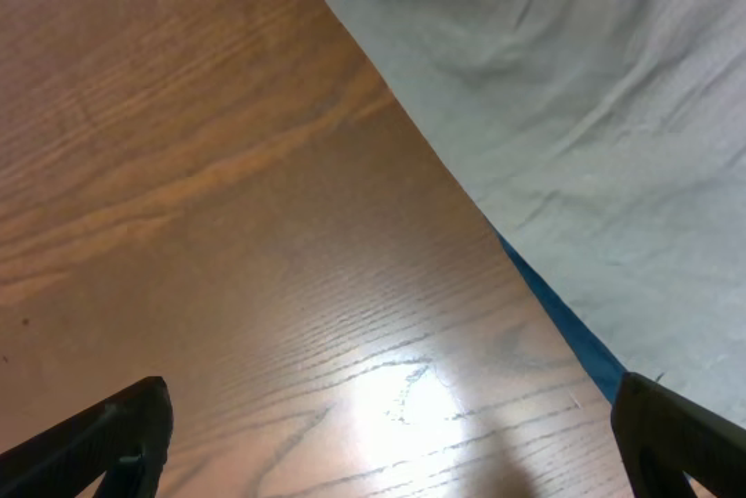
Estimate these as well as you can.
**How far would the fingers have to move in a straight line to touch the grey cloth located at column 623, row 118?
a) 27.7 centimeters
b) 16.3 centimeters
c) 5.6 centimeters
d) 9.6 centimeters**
a

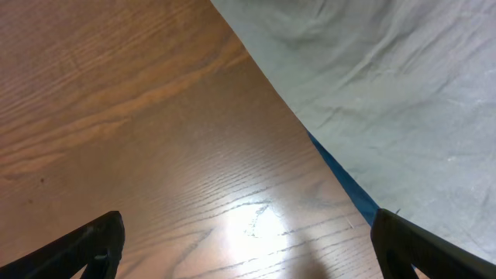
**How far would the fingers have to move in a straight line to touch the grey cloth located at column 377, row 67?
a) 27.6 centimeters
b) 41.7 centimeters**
a

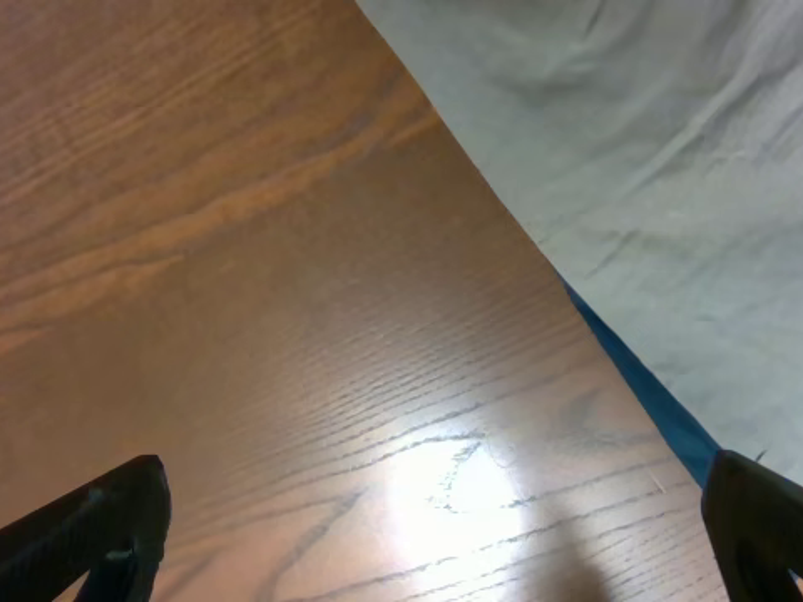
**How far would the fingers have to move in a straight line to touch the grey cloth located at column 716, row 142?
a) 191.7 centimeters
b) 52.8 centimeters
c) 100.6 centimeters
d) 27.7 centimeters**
d

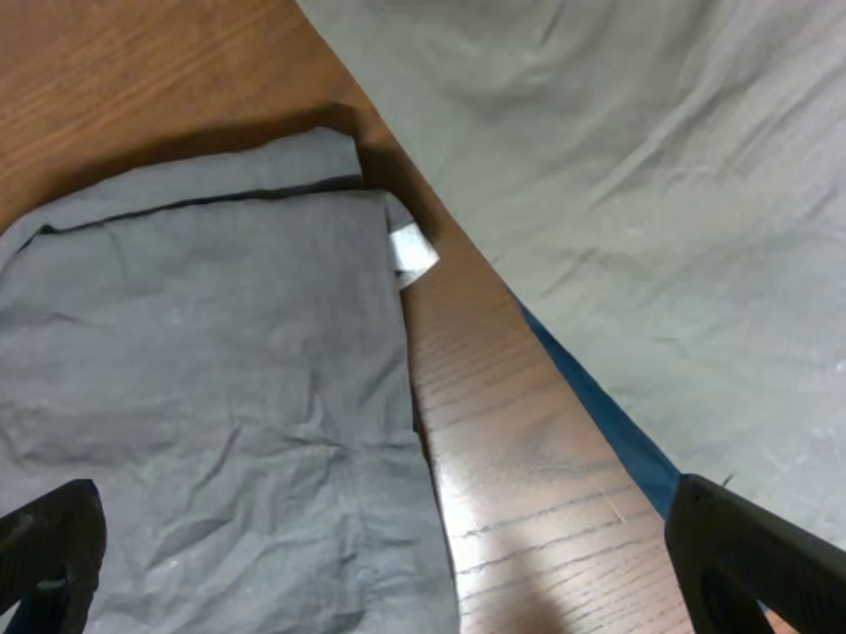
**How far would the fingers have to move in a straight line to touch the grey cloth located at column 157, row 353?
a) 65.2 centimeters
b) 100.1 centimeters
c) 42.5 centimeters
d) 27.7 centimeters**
d

